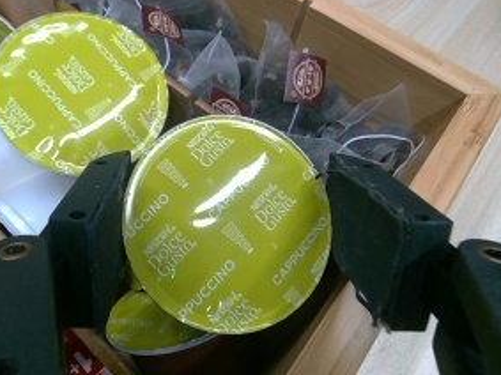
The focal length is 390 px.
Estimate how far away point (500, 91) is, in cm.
13.3
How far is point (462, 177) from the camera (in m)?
0.114
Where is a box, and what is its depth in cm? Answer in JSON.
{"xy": [317, 344], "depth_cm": 8.9}
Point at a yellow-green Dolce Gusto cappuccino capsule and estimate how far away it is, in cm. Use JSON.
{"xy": [225, 204], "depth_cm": 8.7}
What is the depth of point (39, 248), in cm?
6.5
